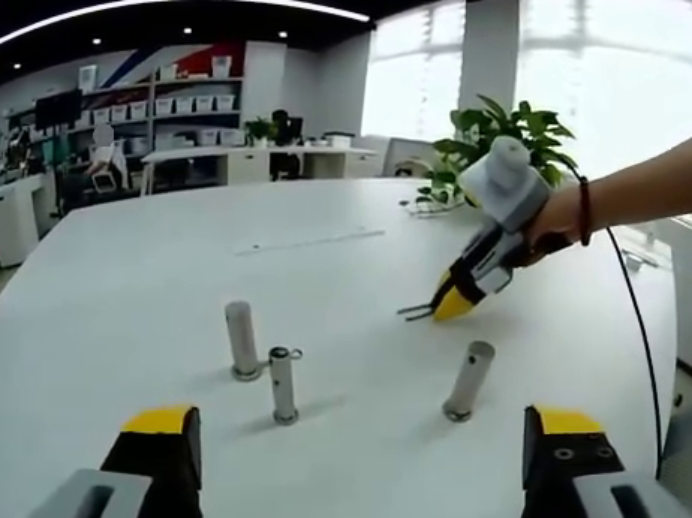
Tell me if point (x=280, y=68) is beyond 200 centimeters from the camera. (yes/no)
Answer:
yes
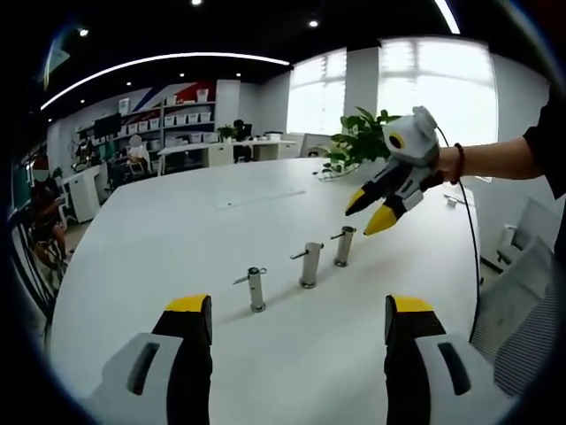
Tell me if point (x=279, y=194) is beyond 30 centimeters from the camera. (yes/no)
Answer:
yes
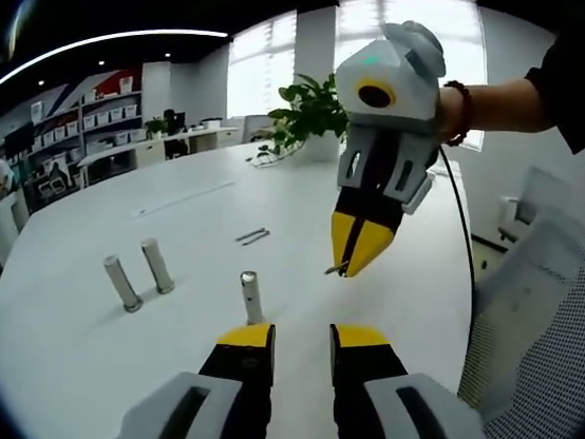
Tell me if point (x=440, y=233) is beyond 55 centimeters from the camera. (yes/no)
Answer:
no
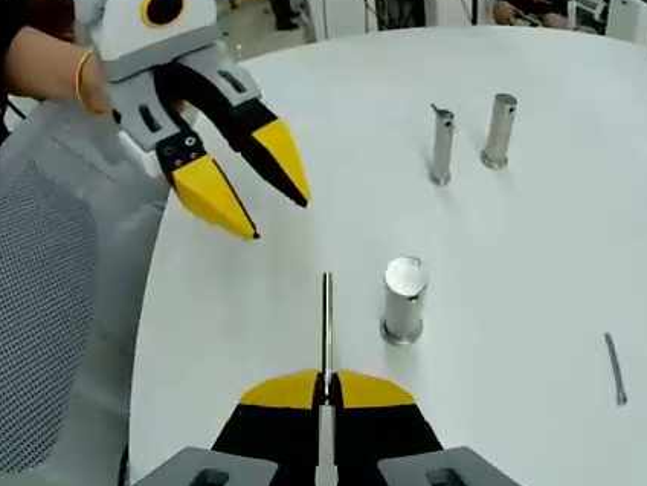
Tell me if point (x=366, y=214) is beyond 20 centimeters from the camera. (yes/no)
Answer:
yes
